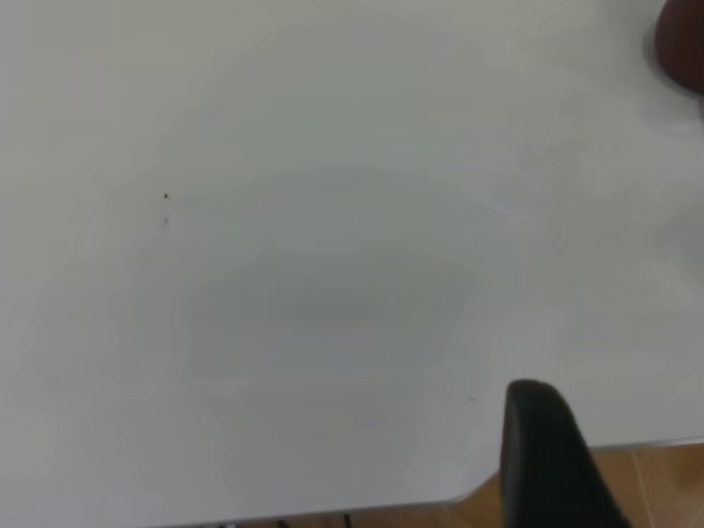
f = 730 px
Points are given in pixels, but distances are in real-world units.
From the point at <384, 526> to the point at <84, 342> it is 94.1 centimeters.
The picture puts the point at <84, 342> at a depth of 49.9 centimeters.
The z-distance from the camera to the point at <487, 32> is 60.7 centimeters.
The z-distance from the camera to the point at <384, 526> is 130.9 centimeters.
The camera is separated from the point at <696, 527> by 130.6 centimeters.
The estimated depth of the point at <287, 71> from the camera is 59.4 centimeters.
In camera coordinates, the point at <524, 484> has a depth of 9.0 centimeters.
